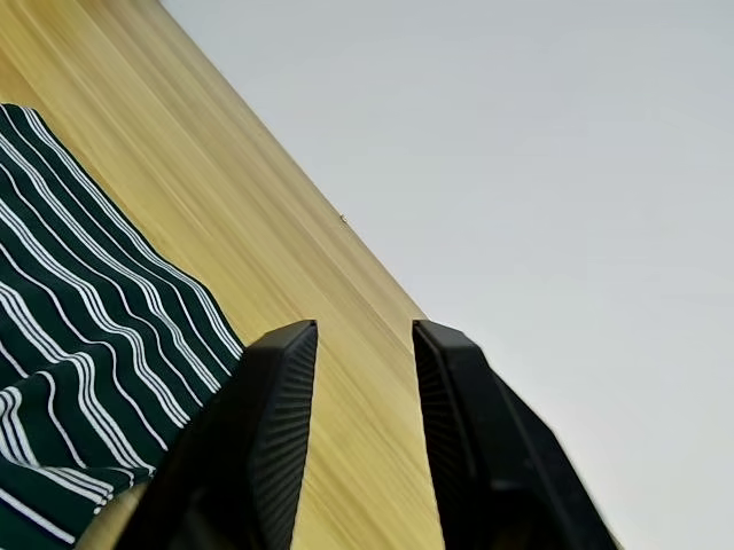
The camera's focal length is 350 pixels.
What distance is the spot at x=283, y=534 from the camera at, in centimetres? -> 7 centimetres
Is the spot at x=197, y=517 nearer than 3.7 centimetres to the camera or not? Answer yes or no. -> No
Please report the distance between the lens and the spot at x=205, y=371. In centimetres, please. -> 23 centimetres
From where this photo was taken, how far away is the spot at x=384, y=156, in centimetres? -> 66 centimetres
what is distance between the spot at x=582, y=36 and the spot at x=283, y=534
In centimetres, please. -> 72 centimetres
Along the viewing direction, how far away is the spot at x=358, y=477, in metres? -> 0.27 metres
